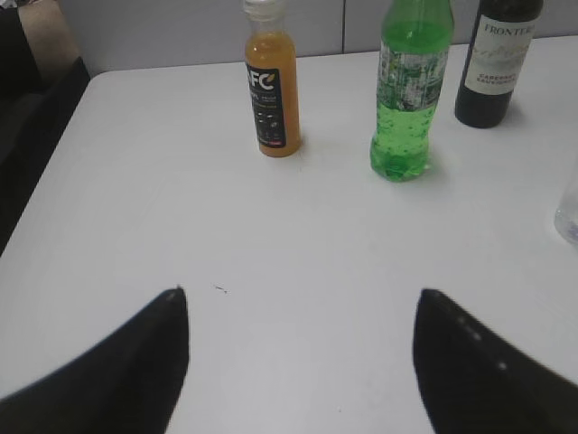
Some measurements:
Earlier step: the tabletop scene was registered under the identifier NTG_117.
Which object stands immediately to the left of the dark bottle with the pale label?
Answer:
The green bottle stands immediately to the left of the dark bottle.
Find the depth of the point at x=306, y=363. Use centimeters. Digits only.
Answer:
34.7
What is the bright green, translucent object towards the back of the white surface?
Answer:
A bottle
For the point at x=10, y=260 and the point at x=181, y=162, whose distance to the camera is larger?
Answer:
point at x=181, y=162
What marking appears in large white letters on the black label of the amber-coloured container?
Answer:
The letters "FC"
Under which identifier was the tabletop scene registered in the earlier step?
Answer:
The tabletop scene was registered under the identifier NTG_117.
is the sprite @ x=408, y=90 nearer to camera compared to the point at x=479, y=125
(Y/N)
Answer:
Y.
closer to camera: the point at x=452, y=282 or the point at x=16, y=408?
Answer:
point at x=16, y=408
